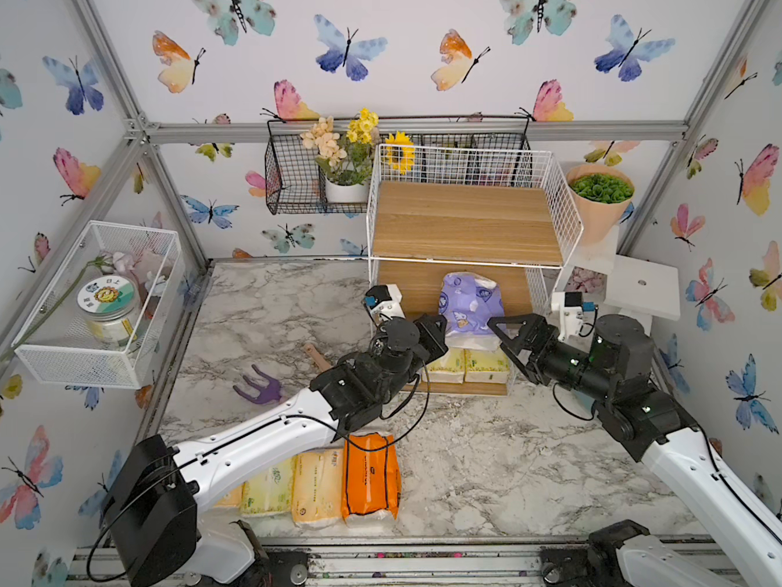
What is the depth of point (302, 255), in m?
1.260
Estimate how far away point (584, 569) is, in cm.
74.6
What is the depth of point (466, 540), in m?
0.810
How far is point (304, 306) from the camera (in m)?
1.134
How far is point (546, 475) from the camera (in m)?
0.865
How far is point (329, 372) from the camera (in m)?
0.599
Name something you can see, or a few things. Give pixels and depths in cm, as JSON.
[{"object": "purple pink garden fork", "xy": [265, 394], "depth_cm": 97.1}, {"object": "pink pot green plant", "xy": [603, 198], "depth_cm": 85.1}, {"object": "aluminium base rail", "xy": [404, 572], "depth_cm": 76.2}]
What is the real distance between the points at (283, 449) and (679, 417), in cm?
47.2
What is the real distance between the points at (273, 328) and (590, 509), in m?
0.791
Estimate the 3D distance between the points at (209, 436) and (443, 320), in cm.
55.9
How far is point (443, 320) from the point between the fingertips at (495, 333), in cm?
8.8
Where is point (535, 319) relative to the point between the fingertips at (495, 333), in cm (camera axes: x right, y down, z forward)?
3.8, -2.6, -8.8
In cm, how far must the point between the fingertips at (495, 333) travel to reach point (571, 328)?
11.8
